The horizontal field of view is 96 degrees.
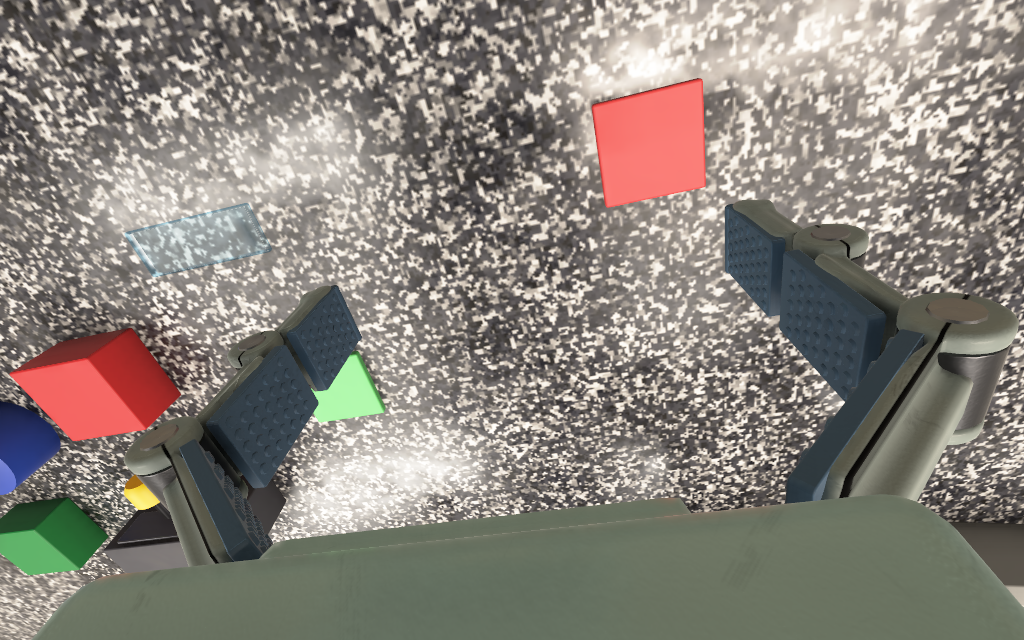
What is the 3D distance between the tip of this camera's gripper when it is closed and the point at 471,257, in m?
0.206

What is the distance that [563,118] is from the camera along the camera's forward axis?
1.032ft

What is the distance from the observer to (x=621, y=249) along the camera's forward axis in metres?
0.360

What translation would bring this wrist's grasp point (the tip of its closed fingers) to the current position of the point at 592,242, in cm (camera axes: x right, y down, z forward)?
(5.7, -4.4, 18.9)

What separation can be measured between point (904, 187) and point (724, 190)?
0.404 ft

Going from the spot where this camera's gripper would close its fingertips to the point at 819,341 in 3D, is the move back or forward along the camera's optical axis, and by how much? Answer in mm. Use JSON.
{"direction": "back", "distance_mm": 61}

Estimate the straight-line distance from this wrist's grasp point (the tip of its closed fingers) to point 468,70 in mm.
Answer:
201

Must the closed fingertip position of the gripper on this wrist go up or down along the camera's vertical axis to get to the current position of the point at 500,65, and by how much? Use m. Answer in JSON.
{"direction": "up", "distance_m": 0.149}

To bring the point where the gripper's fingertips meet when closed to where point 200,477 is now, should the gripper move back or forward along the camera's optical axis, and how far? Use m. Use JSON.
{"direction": "back", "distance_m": 0.074}

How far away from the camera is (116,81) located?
31.7 cm

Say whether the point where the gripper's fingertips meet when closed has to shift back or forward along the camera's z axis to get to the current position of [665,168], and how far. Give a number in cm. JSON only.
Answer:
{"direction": "forward", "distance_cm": 15.1}

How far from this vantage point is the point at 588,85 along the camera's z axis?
0.997 feet

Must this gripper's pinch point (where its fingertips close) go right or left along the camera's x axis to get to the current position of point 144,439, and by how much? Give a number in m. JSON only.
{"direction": "left", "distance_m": 0.092}

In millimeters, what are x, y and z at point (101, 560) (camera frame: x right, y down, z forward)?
(-544, 319, 617)

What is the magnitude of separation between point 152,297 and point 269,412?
370mm

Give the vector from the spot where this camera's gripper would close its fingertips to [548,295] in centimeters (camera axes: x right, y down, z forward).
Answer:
(2.5, -0.5, 21.4)

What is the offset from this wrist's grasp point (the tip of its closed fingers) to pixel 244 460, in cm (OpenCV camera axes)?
(-7.3, 5.1, -5.1)

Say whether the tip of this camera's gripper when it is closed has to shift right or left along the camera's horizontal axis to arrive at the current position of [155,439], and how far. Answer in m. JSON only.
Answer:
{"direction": "left", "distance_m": 0.088}

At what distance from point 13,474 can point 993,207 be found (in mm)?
871

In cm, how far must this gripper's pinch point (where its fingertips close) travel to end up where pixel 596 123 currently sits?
18.7
